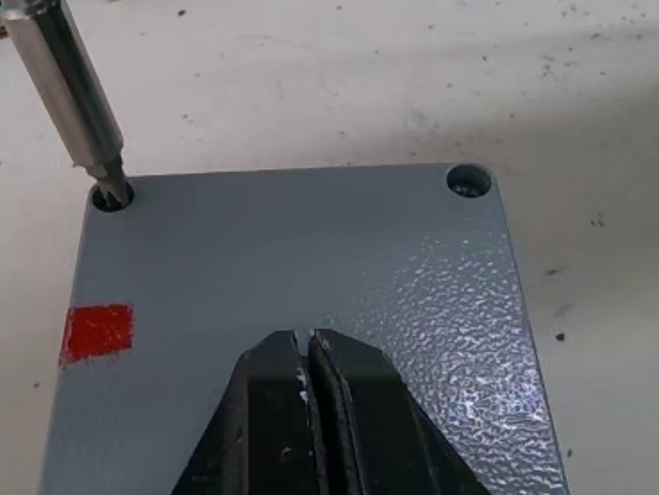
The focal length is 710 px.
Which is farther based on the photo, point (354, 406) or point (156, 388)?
point (156, 388)

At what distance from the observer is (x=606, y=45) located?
24.1 cm

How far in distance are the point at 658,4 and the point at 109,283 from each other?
0.732 feet

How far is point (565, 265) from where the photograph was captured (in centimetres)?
18.8

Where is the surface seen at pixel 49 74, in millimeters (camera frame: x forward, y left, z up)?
(98, 40, 25)

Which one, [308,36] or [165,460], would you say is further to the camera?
[308,36]

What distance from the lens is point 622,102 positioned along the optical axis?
8.87 inches

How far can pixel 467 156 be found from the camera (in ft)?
0.689

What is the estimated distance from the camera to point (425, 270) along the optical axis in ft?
0.366

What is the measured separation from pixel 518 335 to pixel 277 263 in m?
0.037

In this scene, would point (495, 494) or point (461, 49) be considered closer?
point (495, 494)

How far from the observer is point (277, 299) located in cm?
10.8

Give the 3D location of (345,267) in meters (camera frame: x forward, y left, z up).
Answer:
(0.112, -0.002, -0.003)

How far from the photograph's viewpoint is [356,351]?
9.2 cm

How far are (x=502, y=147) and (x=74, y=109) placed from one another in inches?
5.54

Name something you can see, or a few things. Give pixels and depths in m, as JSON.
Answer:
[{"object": "lid", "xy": [290, 279], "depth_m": 0.110}]

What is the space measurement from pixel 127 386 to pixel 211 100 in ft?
0.460

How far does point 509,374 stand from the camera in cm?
10.1
